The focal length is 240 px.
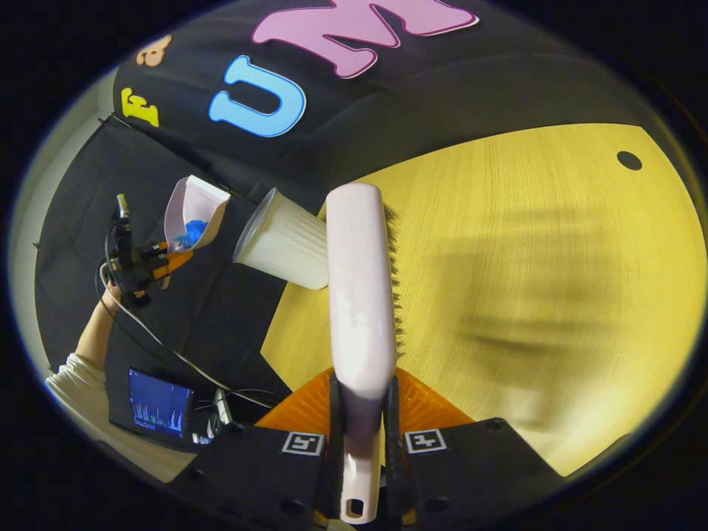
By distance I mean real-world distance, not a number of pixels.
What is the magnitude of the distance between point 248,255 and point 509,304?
0.486 meters

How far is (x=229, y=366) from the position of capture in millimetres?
1028

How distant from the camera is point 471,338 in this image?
247mm

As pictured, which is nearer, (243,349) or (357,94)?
(357,94)

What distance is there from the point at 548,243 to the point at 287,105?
2.172 feet

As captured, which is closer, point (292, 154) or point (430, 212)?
point (430, 212)

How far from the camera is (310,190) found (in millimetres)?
897

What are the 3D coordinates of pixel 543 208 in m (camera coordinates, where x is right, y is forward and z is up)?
(0.251, 0.229, 0.088)

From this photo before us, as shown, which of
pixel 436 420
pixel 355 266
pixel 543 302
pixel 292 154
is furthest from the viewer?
pixel 292 154

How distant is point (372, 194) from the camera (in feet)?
0.409

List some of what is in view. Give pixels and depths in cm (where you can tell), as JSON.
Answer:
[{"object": "small white broom", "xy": [360, 287], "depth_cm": 11.3}, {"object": "small screen", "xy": [158, 406]}, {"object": "yellow desktop", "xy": [546, 294], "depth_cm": 19.3}, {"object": "white sleeve", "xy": [71, 377]}, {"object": "white ribbed garbage bin", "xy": [284, 243], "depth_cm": 48.7}, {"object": "dustpan", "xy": [195, 210]}]

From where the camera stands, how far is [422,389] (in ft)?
0.336

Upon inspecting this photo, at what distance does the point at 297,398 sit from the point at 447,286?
27.0cm

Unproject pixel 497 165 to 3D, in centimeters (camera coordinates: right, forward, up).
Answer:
(24.7, 31.8, 19.8)

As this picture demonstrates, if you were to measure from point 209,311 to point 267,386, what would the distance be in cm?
58.2

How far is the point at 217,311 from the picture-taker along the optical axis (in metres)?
1.010

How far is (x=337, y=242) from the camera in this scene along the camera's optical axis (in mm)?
120

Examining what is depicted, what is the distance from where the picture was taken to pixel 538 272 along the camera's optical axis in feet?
0.692
